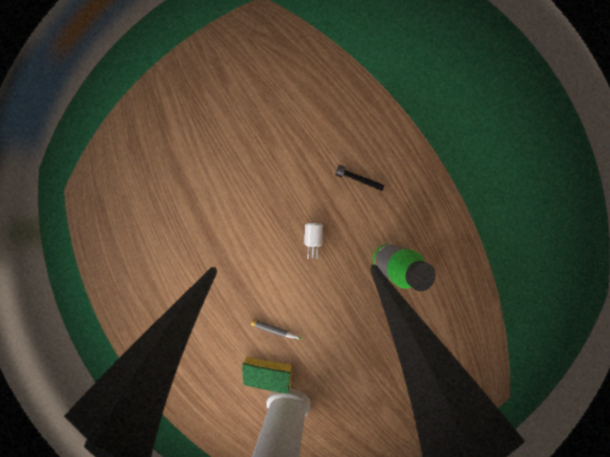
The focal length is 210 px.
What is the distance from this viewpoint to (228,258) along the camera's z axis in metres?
0.335

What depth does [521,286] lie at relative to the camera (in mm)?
967

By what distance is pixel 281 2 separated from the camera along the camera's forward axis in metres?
1.126

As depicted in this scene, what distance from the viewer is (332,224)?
1.046 ft

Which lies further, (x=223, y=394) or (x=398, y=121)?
(x=223, y=394)

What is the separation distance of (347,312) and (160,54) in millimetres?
2686

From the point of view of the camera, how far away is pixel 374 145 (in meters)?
0.311

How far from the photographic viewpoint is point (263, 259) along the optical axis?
0.329 metres

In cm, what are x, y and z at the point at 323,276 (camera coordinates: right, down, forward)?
(2.9, 7.5, 32.1)

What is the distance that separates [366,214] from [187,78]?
1.630 feet

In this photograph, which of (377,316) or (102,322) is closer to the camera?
(377,316)

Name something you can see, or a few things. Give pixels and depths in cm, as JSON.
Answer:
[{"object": "bottle", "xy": [405, 266], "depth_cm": 20.1}, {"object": "sponge", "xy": [267, 374], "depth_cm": 30.3}, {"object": "bolt", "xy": [358, 178], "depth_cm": 30.1}, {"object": "marker", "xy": [273, 329], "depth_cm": 31.8}, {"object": "charger", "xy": [314, 236], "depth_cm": 29.4}]

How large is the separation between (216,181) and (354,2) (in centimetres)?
221.3

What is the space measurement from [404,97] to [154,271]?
1.513 metres

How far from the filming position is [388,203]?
0.310 metres

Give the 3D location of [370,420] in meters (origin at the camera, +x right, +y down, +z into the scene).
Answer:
(0.148, 0.435, 0.313)

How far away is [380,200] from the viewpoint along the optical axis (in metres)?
0.311

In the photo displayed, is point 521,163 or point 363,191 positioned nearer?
point 363,191
